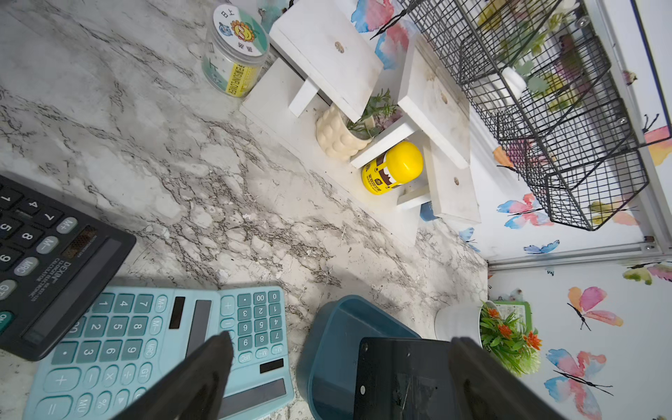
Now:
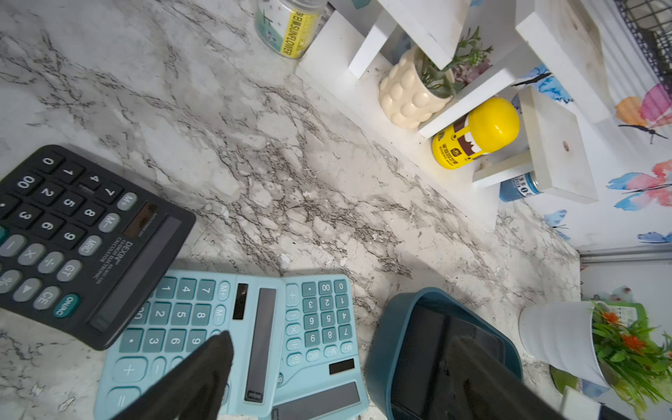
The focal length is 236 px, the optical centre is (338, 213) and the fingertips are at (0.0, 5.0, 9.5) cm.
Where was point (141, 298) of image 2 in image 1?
[77, 313]
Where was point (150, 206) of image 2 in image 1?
[88, 229]
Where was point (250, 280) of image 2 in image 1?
[187, 293]
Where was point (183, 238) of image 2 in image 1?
[123, 258]
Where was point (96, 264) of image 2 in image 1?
[31, 283]
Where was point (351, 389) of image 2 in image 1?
[280, 385]
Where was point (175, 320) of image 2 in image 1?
[111, 332]
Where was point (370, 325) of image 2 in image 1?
[302, 329]
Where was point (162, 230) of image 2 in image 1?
[101, 251]
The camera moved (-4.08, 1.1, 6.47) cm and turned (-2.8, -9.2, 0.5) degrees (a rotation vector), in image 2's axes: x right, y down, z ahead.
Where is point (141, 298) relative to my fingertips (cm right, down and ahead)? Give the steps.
Match in image 1: (77, 313)
Lens distortion: small, but non-square pixels can throw off triangulation
Depth: about 19.7 cm
Right of the camera: about -16.6 cm
Down from the camera: about 6.6 cm
From the fingertips = (right, down, depth) - fingertips = (-16.6, 6.6, 19.7) - (0.0, 5.0, 9.5) = (-16.6, 1.6, 10.2) cm
Between the fingers? no
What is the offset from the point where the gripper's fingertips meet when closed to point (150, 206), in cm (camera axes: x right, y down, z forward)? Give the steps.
Match in image 1: (88, 229)
Lens distortion: small, but non-square pixels can throw off triangulation
Depth: about 22.3 cm
Right of the camera = (x - centre x) * depth / focal length = (150 - 338) * 22.3 / 236 = -17.8 cm
Down from the camera = (y - centre y) * depth / focal length = (206 - 213) * 22.3 / 236 = -0.7 cm
From the fingertips = (right, down, depth) - fingertips = (-17.8, -0.7, 22.3) - (0.0, 5.0, 9.5) = (-17.8, -5.7, 12.8) cm
Between the fingers? no
